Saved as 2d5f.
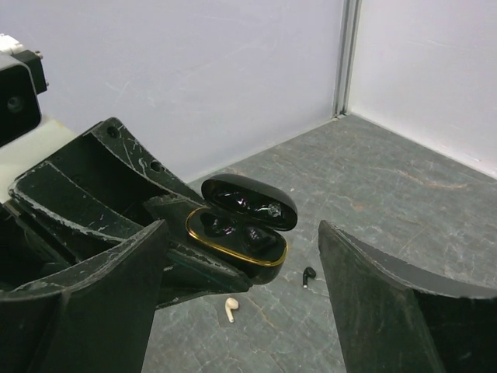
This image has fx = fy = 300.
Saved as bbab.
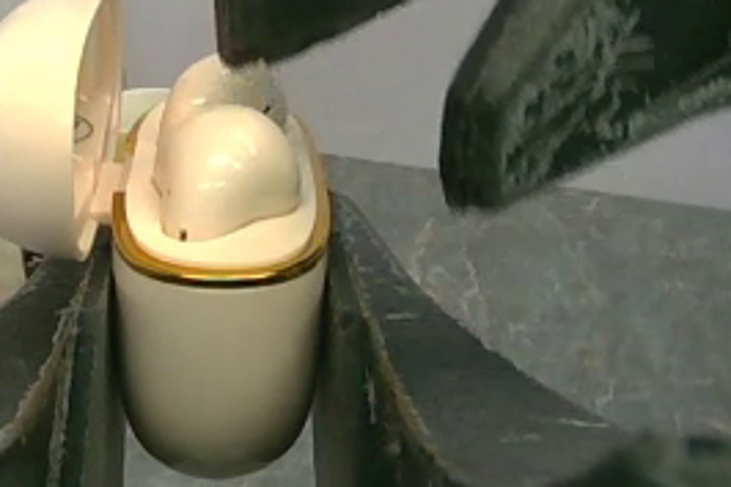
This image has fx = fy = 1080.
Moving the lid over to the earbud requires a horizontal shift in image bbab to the right.
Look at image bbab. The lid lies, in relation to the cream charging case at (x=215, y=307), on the left side of it in the image.
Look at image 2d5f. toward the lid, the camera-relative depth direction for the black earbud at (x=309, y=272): closer
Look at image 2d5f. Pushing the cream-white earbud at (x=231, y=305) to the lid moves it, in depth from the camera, closer
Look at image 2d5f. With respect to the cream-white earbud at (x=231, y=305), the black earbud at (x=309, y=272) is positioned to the right in the frame.
